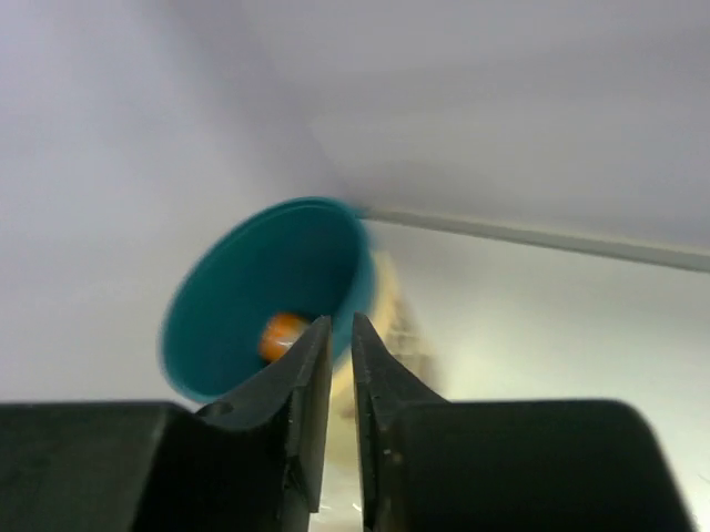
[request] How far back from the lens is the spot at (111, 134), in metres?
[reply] Roughly 0.571 metres
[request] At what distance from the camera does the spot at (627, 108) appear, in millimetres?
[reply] Roughly 462 millimetres
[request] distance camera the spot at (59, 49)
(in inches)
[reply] Roughly 20.2 inches
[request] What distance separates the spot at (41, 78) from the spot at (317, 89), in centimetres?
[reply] Roughly 37.1 centimetres
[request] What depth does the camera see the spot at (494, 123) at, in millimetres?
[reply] Roughly 574 millimetres
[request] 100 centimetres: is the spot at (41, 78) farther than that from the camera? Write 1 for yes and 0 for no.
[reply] 0
